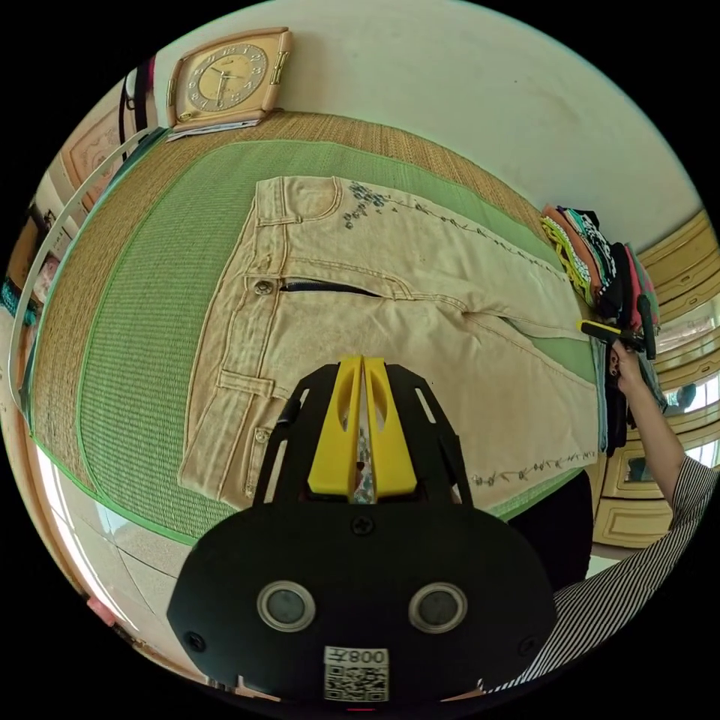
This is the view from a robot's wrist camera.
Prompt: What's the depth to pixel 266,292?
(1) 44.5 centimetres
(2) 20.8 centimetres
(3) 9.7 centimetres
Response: (2) 20.8 centimetres

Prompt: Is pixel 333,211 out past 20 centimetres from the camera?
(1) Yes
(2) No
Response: (1) Yes

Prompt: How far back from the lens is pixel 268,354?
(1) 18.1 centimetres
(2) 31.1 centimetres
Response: (1) 18.1 centimetres

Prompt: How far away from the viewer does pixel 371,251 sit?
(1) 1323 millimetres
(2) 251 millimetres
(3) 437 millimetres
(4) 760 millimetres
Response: (2) 251 millimetres

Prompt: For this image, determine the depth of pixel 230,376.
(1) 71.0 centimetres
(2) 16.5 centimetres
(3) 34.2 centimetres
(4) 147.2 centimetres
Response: (2) 16.5 centimetres

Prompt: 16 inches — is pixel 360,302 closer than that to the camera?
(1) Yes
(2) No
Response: (1) Yes

